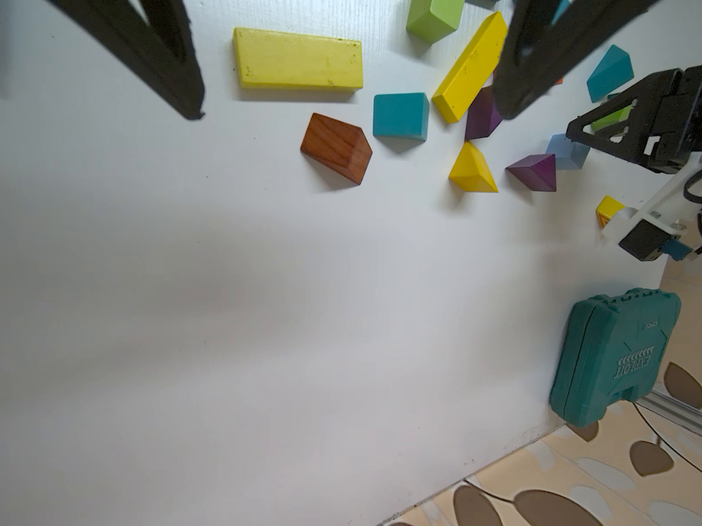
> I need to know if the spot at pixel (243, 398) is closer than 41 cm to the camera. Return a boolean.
true
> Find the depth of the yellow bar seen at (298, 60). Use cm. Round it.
21 cm
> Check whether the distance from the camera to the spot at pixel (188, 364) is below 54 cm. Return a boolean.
true
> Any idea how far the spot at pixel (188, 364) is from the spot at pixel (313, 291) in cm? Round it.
11 cm
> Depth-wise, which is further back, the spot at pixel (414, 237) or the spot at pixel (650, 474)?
the spot at pixel (650, 474)
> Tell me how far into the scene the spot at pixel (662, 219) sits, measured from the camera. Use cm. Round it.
28 cm
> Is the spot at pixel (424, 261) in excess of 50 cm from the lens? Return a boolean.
false
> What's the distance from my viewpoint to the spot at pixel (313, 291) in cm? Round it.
26 cm
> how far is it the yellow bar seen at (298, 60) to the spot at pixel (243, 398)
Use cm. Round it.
25 cm
